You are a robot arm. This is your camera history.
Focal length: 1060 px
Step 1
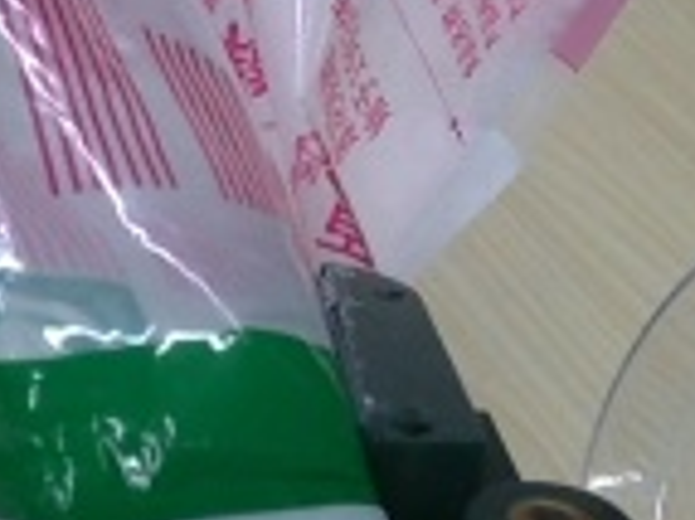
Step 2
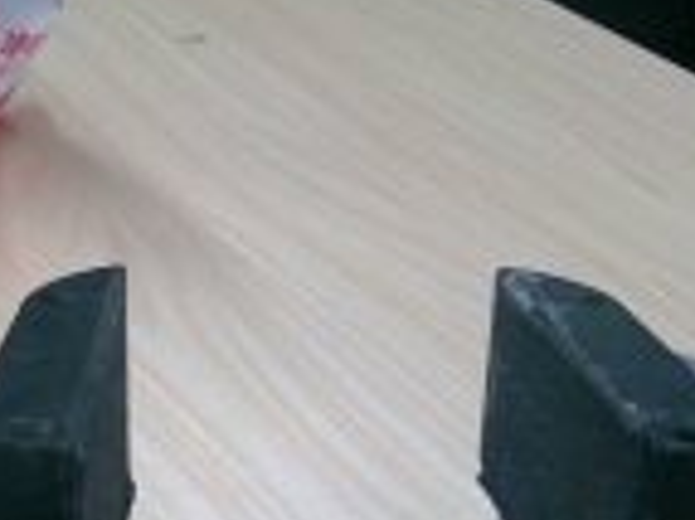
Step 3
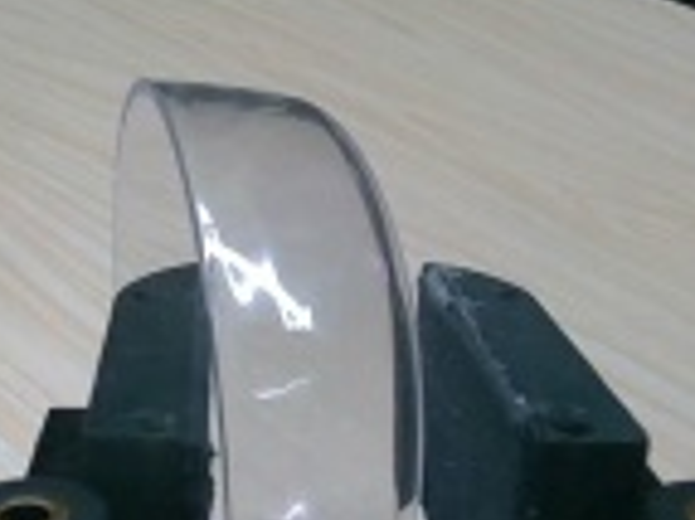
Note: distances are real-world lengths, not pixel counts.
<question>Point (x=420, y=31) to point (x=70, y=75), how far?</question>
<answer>Best guess: 16.1 cm.</answer>
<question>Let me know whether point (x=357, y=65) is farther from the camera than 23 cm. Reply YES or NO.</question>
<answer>YES</answer>
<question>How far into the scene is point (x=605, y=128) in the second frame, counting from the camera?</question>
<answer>54.8 cm or so.</answer>
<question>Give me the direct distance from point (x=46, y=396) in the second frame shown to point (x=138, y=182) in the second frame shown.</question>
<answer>approx 39.6 cm</answer>
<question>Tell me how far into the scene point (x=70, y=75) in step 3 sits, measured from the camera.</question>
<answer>Estimated at 45.0 cm.</answer>
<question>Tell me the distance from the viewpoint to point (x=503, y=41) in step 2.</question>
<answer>Approximately 61.5 cm.</answer>
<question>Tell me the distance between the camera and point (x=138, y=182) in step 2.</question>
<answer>Around 46.3 cm.</answer>
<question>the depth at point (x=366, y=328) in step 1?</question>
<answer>Around 10.7 cm.</answer>
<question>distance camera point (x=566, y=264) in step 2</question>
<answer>Estimated at 45.4 cm.</answer>
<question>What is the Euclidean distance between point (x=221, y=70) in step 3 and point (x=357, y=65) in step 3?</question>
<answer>~6.0 cm</answer>
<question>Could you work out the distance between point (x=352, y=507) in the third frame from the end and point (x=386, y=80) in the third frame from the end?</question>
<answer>Roughly 8.3 cm in a straight line.</answer>
